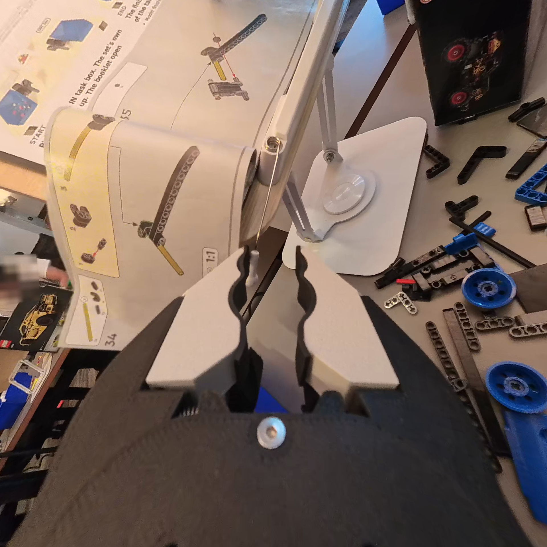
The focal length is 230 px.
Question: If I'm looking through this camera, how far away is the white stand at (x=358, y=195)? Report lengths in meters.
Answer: The depth is 0.302 m.

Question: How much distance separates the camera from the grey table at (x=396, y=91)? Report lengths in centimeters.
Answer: Roughly 34.3 cm.

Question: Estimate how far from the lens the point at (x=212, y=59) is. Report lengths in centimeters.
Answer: Around 17.3 cm.

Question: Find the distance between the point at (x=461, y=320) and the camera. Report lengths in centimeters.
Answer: It's about 19.3 cm away.

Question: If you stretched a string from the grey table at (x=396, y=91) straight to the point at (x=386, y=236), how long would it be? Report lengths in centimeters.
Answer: Around 24.8 cm.

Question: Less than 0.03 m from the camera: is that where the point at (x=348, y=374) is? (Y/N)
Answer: N

